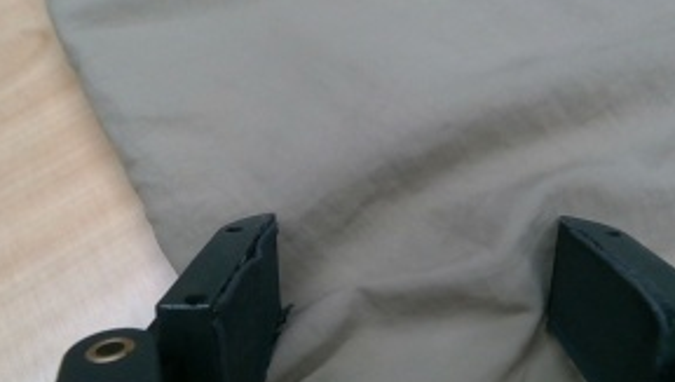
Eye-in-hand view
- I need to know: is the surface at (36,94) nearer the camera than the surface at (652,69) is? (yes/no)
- No
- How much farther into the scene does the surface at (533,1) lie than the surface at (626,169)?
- About 3.5 cm
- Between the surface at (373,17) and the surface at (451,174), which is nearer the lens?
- The surface at (451,174)
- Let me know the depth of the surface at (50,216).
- About 12.4 cm
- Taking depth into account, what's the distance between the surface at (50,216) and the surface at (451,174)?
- About 9.4 cm
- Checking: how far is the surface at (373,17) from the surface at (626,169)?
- About 7.3 cm
